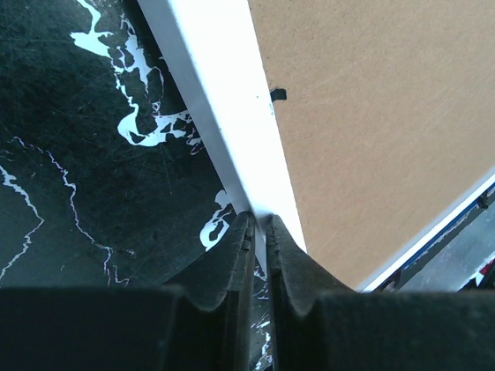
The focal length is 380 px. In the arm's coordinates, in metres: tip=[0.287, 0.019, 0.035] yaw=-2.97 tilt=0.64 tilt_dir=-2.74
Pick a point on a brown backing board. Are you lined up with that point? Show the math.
Brown backing board: at (429, 54)
Spot straight below the gripper: (234, 192)
Offset right in the picture ~ 0.085 m
Offset up in the picture ~ 0.046 m
Picture right, in the arm's axes = (cos(yaw), sin(yaw)) = (cos(-2.97), sin(-2.97)) = (-0.985, -0.171)
Picture up, in the arm's axes = (-sin(yaw), cos(yaw)) = (0.171, -0.985)
Move = offset right * picture right + offset up * picture up = 0.085 * (-0.985, -0.171) + 0.046 * (0.171, -0.985) = (-0.076, -0.060) m
Target = tip + move = (0.287, 0.019) + (-0.076, -0.060) = (0.211, -0.041) m
Length of the move = sqrt((-0.076)**2 + (-0.060)**2) = 0.097 m
Lined up (within 0.02 m)? 0.097 >= 0.02, so no
